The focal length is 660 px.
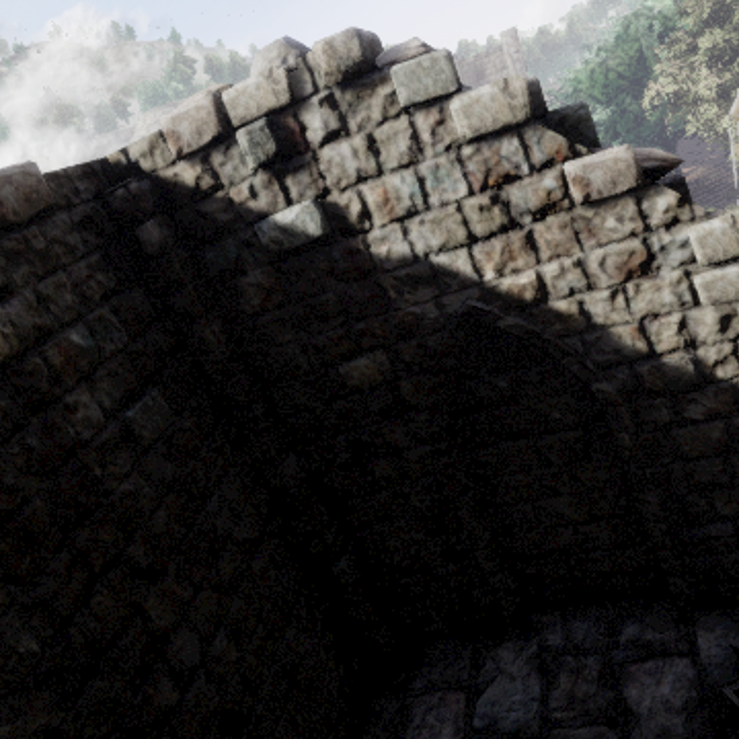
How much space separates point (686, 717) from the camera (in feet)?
21.0

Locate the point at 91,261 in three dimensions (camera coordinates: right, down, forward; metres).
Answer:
(-2.44, -0.98, 5.89)

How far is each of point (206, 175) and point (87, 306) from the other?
69.9 inches

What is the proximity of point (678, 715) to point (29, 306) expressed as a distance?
6950mm

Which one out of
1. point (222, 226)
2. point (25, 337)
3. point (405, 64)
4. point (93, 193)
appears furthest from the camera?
point (222, 226)

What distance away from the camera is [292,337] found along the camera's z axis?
699 centimetres

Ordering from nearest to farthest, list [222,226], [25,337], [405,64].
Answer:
[25,337]
[405,64]
[222,226]

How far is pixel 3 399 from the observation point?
4654mm

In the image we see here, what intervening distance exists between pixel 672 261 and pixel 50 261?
213 inches

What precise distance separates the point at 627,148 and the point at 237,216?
3730mm

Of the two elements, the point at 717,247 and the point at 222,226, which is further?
the point at 222,226

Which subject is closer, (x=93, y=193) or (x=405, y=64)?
(x=405, y=64)

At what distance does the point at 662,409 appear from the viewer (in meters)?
6.52

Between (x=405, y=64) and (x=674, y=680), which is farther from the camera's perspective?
(x=674, y=680)

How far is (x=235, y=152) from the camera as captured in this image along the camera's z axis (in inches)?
249

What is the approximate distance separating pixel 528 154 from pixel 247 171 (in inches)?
106

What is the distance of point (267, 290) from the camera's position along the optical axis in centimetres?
683

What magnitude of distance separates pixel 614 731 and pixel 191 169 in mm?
6988

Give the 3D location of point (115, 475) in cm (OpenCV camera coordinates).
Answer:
(-204, 83, 547)

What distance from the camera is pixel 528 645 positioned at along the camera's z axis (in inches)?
310

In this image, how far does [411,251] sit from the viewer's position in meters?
6.36

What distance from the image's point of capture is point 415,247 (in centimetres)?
633

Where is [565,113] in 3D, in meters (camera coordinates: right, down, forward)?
(1.84, -2.42, 5.98)
